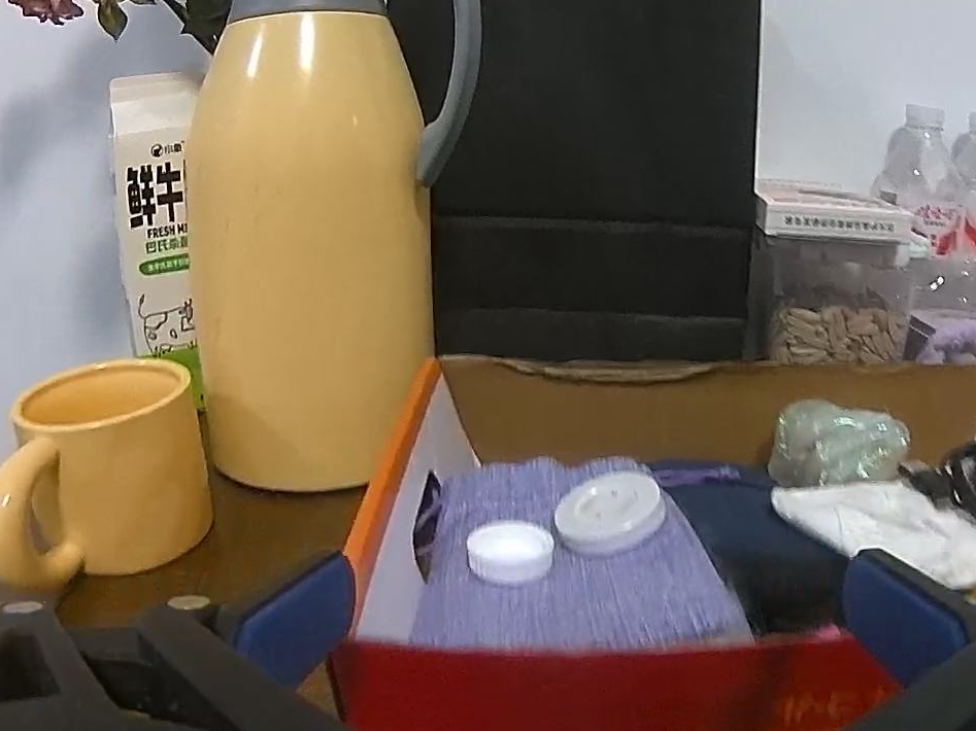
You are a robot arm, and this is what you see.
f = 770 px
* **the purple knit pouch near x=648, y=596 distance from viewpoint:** 23 cm
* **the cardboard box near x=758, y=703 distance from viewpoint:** 18 cm
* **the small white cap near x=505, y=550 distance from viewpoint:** 25 cm
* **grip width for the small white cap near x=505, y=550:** 3 cm
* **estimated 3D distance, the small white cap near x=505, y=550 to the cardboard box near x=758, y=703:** 10 cm
